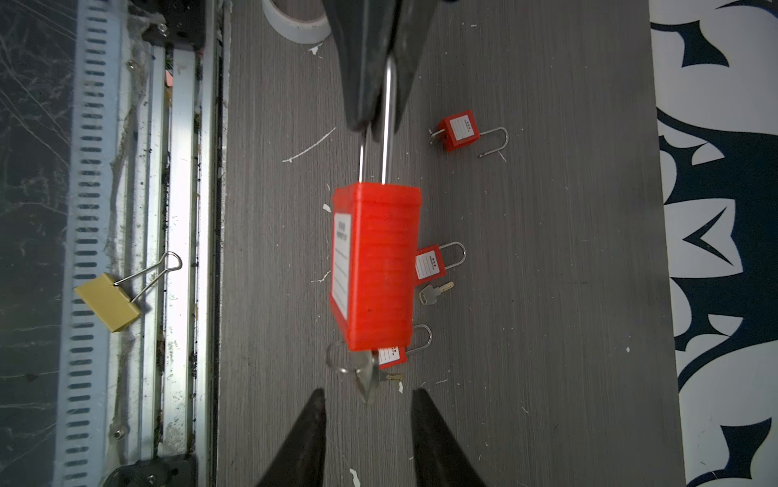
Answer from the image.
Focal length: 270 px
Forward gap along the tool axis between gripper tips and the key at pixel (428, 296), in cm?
About 23.2 cm, forward only.
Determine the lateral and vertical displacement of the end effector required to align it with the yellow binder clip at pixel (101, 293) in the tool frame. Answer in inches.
Shift 10.1 in to the left and 2.7 in down.
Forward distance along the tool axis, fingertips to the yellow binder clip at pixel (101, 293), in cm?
About 15.6 cm along the axis.
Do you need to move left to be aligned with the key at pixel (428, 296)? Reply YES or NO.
NO
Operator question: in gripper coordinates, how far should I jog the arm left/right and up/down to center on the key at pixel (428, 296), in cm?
The alignment correction needed for the key at pixel (428, 296) in the gripper's frame is 7.8 cm to the right and 13.2 cm down.
